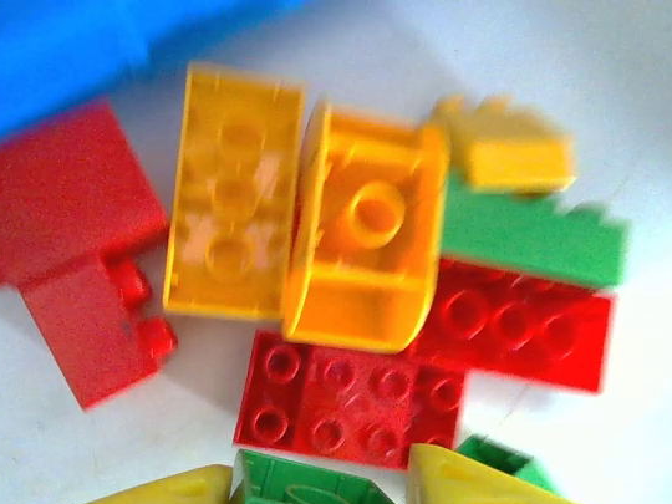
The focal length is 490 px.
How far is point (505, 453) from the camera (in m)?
0.142
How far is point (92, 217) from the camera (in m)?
0.113
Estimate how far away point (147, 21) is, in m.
0.112
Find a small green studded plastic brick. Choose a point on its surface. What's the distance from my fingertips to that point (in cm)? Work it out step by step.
Where the fingertips would meet: at (313, 480), depth ≈ 9.4 cm
Small green studded plastic brick: at (505, 230), depth ≈ 13.3 cm
Ahead = object depth − fingertip depth = 13.3 − 9.4 = 3.9 cm
Right of the fingertips ≈ 5.3 cm
Down from the fingertips ≈ -5.3 cm
Total distance = √(ahead² + right² + down²) = √(3.9² + 5.3² + (-5.3)²) = 8.4 cm
